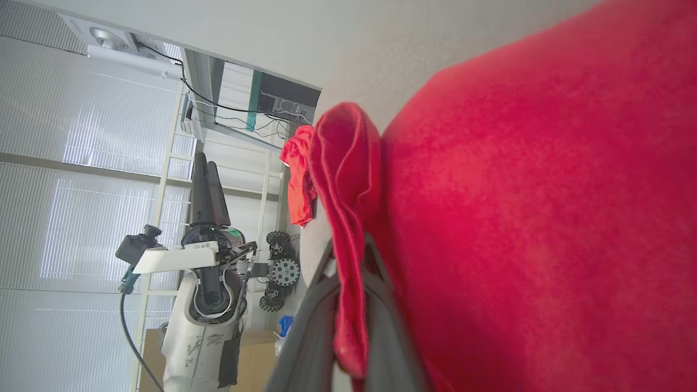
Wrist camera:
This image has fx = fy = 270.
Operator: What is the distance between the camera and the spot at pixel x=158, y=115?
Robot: Approximately 5.5 feet
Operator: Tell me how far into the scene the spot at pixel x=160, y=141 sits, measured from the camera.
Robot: Approximately 5.5 feet
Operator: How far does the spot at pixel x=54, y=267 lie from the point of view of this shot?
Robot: Approximately 4.8 feet
